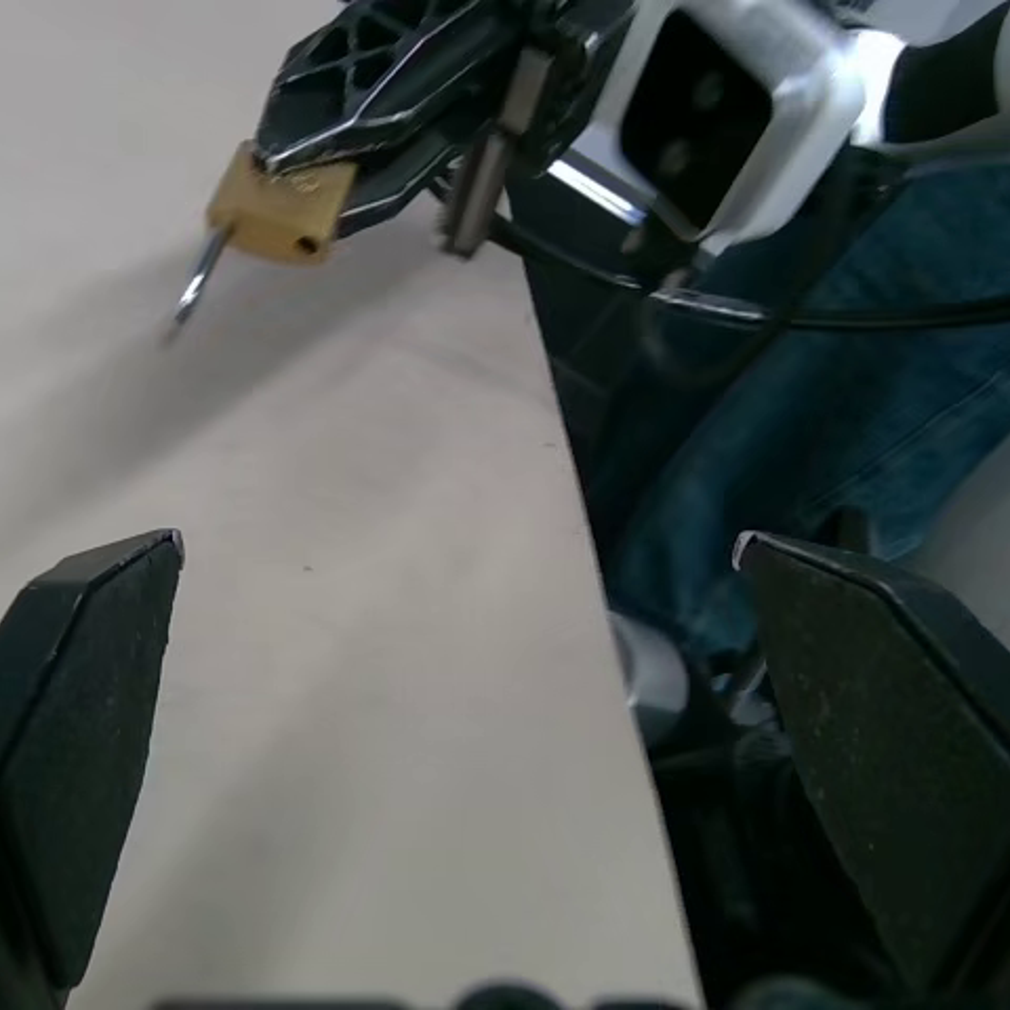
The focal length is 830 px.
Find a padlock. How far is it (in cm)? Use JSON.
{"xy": [280, 203], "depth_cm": 14.4}
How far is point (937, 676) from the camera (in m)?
0.069
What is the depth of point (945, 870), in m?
0.067
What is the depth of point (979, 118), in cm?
28.3
